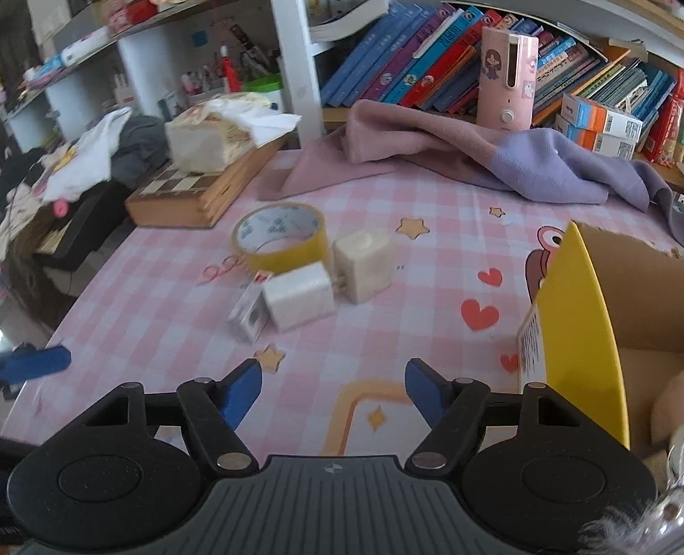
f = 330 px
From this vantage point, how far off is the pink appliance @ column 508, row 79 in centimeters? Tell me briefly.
Roughly 34.6 cm.
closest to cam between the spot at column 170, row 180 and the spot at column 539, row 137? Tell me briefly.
I'd say the spot at column 539, row 137.
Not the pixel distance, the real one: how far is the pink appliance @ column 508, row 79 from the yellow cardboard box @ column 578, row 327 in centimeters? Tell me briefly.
Close to 37.1 cm.
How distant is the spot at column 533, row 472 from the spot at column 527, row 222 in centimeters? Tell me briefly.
My estimate is 36.1 cm.
